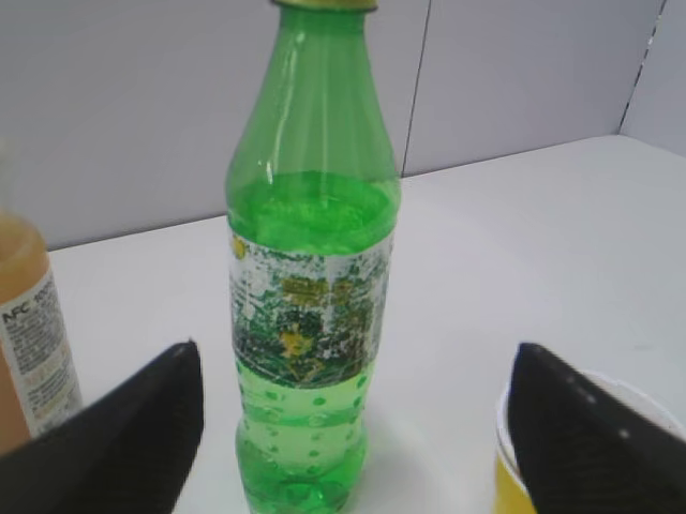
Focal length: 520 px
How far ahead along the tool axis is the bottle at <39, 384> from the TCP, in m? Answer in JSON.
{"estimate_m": 0.073}
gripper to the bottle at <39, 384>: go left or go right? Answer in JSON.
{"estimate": "left"}
